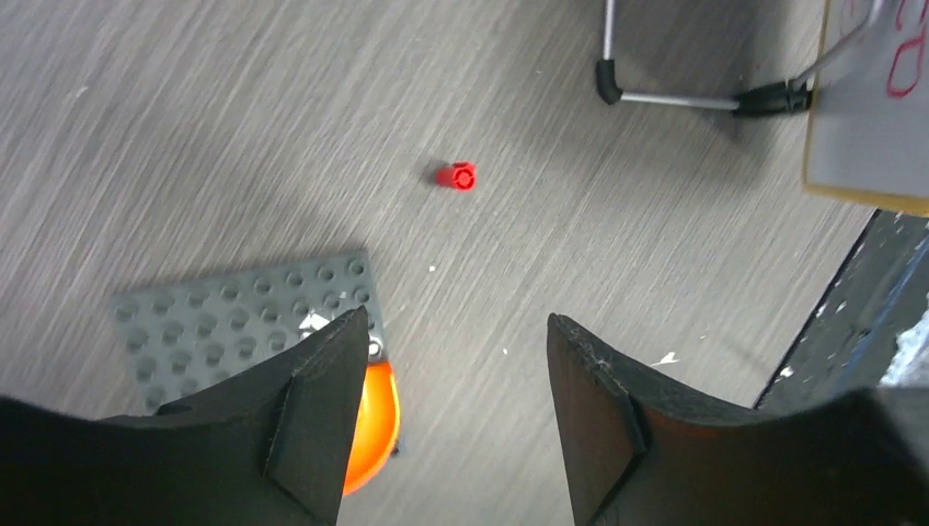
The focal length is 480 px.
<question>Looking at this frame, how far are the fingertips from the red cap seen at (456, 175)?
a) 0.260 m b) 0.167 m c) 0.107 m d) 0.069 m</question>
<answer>c</answer>
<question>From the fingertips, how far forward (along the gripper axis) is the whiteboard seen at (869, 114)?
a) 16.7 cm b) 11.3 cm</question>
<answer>b</answer>
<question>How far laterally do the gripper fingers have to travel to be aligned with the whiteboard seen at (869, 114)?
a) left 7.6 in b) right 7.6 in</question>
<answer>b</answer>
